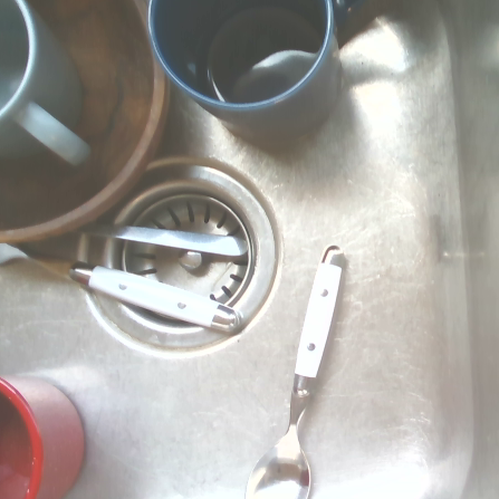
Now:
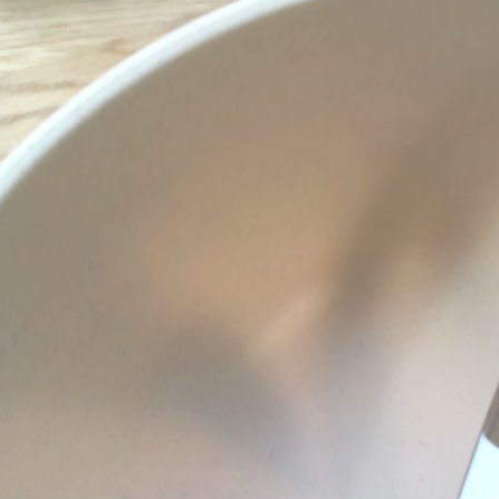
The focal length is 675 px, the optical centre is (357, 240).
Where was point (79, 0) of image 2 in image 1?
out of view
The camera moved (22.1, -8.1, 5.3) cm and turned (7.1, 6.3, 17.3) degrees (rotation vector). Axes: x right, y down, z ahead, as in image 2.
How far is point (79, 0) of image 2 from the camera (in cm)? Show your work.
Same point in image 1: out of view, so can't triangulate
Depth by eye ≈ 20.2 cm
